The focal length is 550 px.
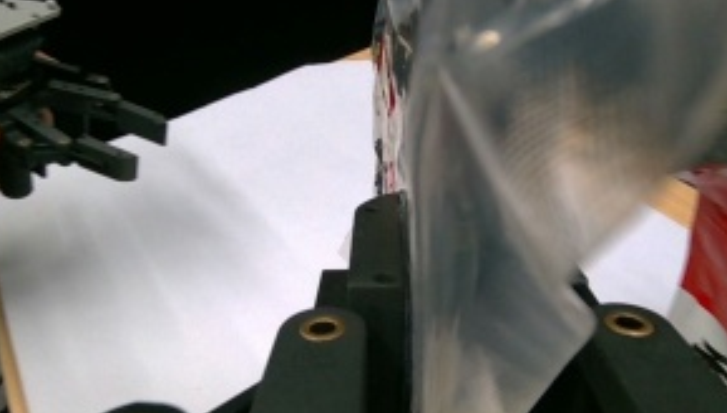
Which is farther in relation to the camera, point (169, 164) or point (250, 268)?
point (169, 164)

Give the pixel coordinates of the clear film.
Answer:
(514, 149)

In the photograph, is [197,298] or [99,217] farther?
[99,217]

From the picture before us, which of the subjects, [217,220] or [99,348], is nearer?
[99,348]

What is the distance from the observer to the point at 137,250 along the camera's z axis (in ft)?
1.644

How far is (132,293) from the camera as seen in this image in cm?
46.5

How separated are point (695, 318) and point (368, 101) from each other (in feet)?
1.480

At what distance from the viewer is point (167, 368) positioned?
1.335ft

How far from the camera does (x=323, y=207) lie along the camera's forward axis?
1.715ft

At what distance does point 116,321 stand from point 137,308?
0.017 m

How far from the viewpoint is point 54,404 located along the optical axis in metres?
0.401

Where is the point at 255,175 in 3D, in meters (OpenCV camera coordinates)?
(-0.110, -0.032, 0.567)

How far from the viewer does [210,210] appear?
1.753ft

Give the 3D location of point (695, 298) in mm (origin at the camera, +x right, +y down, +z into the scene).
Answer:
(172, 47, 273)

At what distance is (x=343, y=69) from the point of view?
0.714 metres

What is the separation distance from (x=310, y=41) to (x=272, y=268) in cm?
107.5

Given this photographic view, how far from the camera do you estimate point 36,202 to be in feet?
1.859

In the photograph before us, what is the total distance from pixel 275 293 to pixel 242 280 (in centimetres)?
3.4
